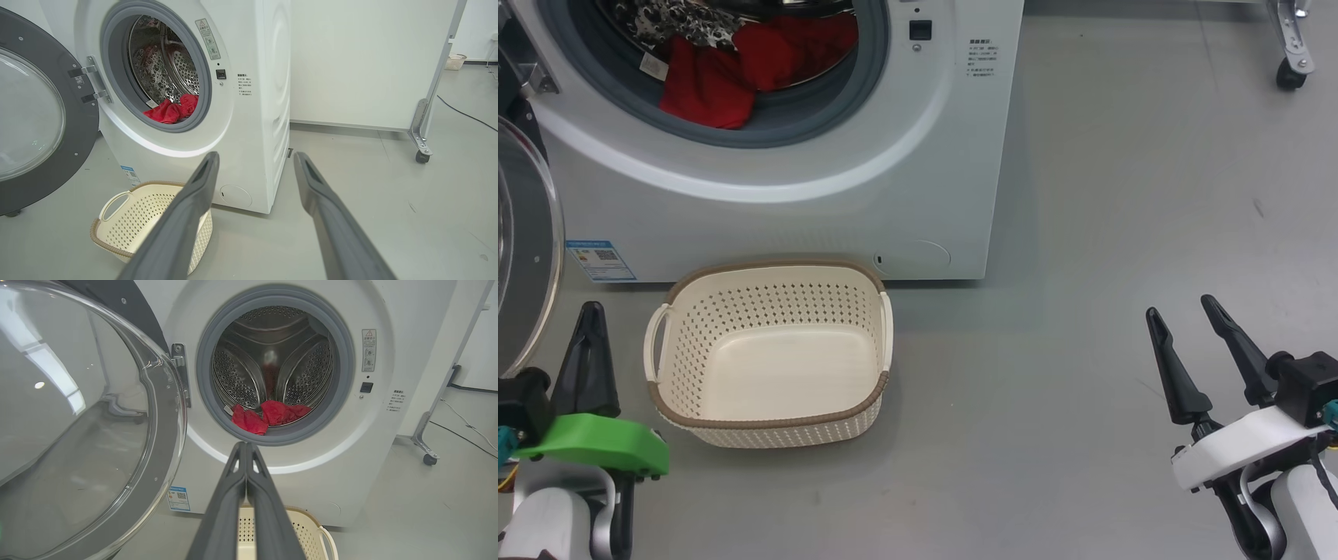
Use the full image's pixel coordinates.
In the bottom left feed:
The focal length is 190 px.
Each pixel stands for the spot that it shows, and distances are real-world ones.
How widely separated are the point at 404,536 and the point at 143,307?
896 millimetres

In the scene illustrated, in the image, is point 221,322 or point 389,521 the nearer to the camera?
point 221,322

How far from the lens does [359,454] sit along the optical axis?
455mm

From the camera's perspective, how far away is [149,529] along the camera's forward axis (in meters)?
0.576

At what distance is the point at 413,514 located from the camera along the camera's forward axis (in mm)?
619

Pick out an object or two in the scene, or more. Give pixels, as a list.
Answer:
- open door (78,428)

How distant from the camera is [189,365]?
390mm

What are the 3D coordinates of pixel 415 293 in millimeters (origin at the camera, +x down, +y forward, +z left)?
(-229, 298, -279)

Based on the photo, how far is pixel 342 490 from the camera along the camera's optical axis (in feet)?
1.684

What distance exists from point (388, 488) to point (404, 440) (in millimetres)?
492

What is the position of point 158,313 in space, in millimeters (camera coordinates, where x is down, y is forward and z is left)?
(-213, 342, 168)

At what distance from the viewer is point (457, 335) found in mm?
801

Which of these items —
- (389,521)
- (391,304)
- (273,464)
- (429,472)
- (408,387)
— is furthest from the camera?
(429,472)

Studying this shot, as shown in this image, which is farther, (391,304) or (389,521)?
(389,521)

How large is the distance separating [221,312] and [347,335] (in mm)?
241

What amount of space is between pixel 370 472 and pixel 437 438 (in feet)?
3.193

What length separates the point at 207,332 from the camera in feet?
1.202

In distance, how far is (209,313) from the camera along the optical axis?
35.3 centimetres
